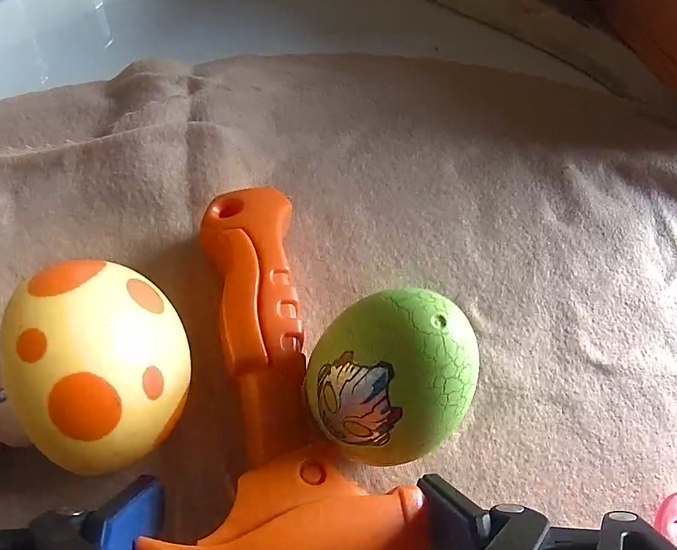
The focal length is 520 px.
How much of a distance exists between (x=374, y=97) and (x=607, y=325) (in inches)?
6.02

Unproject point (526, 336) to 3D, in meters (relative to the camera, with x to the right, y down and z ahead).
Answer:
(0.075, 0.022, 0.196)

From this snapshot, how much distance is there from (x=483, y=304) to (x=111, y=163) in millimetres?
165

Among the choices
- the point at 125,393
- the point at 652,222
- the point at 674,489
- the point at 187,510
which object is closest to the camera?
the point at 125,393

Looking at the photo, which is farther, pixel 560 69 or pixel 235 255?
pixel 560 69

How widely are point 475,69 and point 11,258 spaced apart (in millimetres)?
257

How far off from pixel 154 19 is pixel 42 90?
0.270 ft

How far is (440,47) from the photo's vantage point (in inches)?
11.30

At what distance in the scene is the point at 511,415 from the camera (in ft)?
0.588

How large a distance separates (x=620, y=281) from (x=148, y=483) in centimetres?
21.1

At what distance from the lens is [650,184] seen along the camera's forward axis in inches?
9.79

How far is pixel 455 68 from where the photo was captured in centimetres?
27.5

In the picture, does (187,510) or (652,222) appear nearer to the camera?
(187,510)

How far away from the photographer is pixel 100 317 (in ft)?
0.396

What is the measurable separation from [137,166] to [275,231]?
7.8 centimetres

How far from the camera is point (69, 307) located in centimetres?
11.8

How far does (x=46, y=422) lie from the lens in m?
0.110

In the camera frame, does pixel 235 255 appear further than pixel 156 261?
No

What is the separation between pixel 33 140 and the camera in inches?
8.65

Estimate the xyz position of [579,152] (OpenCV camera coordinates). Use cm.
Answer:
(12.8, -6.9, 25.2)

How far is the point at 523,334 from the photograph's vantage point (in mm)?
196

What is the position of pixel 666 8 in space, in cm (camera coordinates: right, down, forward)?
(19.4, -16.7, 23.2)

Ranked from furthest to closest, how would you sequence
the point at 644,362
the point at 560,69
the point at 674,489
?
the point at 560,69 → the point at 644,362 → the point at 674,489
